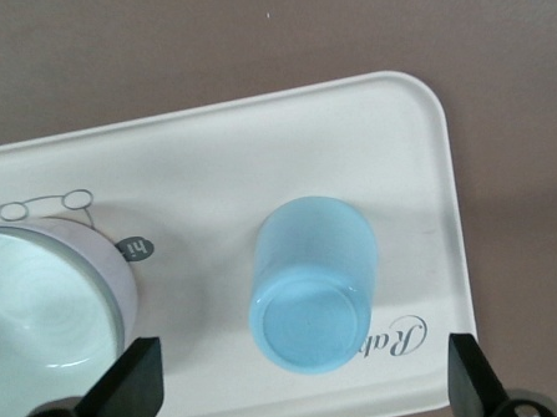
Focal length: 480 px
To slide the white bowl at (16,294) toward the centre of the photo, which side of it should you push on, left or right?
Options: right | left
left

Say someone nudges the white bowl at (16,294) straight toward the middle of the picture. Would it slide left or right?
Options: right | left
right

